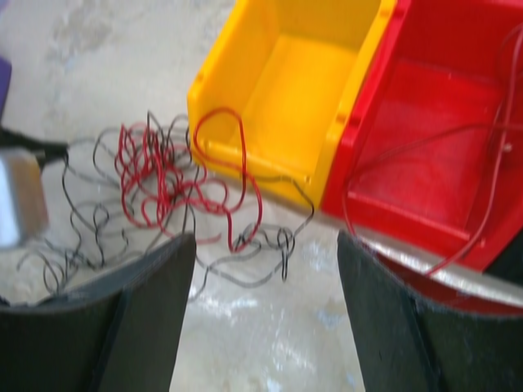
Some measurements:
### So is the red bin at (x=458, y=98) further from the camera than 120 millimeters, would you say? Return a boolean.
true

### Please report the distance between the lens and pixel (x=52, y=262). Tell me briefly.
About 323 millimeters.

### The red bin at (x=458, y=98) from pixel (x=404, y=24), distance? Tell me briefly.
About 94 millimeters, straight-line.

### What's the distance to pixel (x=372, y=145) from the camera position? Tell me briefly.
I'd say 284 millimeters.

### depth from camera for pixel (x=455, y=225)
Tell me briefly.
I'd say 255 millimeters.

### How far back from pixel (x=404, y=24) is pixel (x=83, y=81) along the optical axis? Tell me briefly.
Something like 148 millimeters.

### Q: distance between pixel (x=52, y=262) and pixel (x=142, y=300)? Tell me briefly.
Close to 303 millimeters.

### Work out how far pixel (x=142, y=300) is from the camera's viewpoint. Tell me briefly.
Approximately 86 millimeters.

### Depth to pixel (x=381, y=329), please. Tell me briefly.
92 millimeters, roughly.

